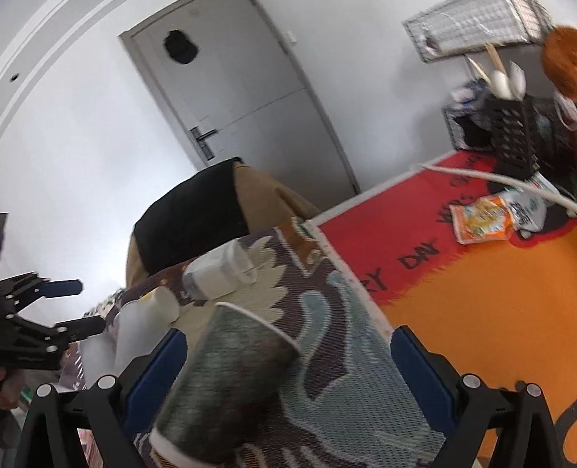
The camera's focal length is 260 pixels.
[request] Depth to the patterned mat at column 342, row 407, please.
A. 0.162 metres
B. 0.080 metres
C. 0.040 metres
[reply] A. 0.162 metres
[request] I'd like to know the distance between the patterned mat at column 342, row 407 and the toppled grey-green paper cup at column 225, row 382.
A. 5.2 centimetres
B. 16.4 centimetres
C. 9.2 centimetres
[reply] C. 9.2 centimetres
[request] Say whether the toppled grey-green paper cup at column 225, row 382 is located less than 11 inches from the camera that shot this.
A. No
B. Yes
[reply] B. Yes
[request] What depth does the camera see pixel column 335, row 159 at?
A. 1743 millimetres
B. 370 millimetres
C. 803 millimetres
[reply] A. 1743 millimetres
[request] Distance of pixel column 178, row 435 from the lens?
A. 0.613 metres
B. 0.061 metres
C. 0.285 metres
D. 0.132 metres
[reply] D. 0.132 metres
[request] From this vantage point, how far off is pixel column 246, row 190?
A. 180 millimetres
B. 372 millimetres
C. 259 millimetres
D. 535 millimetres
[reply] D. 535 millimetres
